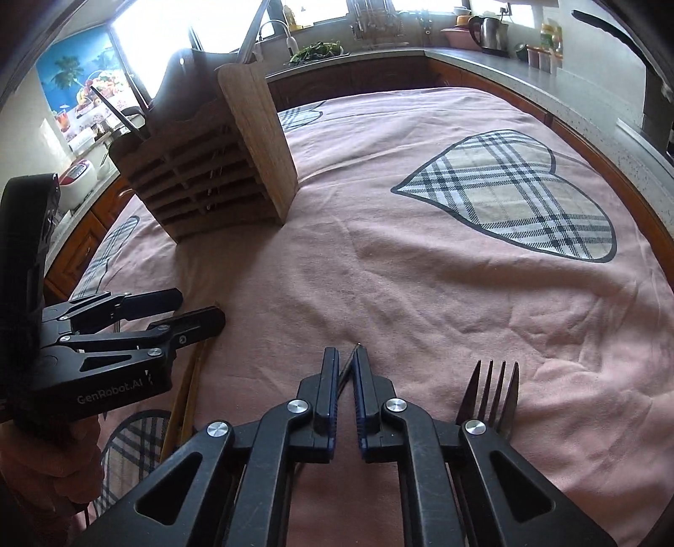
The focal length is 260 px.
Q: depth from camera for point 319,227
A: 19.0 cm.
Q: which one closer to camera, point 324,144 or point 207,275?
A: Point 207,275.
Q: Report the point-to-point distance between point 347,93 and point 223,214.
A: 114.9 cm.
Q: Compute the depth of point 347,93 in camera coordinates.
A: 96.3 cm.
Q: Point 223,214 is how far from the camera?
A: 20.4 cm.
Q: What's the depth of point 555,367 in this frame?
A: 9.2 cm.
